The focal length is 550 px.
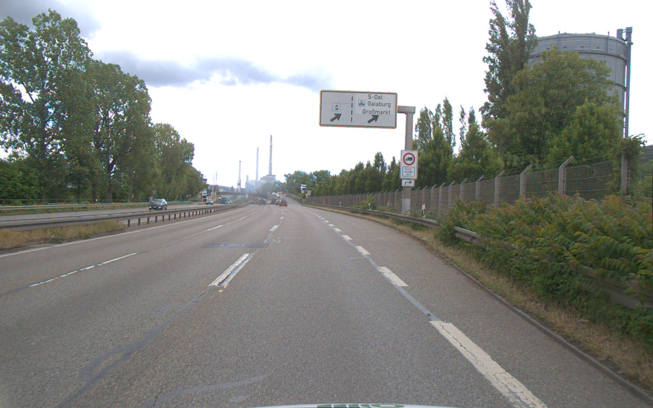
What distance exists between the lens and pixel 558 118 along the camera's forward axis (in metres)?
48.2

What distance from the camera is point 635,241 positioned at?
5.86 meters

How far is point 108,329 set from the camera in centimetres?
655

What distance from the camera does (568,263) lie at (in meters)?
6.97

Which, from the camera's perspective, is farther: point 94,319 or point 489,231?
point 489,231

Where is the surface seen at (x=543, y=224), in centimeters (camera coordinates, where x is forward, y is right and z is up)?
(796, 307, -33)

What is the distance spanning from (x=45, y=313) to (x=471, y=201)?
44.5ft

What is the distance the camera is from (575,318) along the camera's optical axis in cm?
646

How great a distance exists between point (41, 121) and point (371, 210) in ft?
162

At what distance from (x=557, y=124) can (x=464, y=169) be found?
75.6 ft

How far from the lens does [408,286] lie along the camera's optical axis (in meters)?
9.74

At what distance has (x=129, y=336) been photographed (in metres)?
6.16

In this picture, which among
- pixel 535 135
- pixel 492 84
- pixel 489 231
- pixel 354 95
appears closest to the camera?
pixel 489 231

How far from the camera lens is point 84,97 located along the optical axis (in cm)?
6903

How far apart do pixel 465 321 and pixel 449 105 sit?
68.6 m

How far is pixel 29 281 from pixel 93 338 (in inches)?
199

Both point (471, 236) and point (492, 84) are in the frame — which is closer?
point (471, 236)

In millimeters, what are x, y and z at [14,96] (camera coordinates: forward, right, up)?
(67226, -38860, 12177)

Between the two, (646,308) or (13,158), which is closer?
(646,308)

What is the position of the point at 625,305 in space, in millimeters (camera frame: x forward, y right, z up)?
(5818, 3111, -1056)

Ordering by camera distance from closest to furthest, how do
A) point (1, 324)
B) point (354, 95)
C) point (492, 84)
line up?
1. point (1, 324)
2. point (354, 95)
3. point (492, 84)

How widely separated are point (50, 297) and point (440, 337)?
5.98m

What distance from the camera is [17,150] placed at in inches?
2742
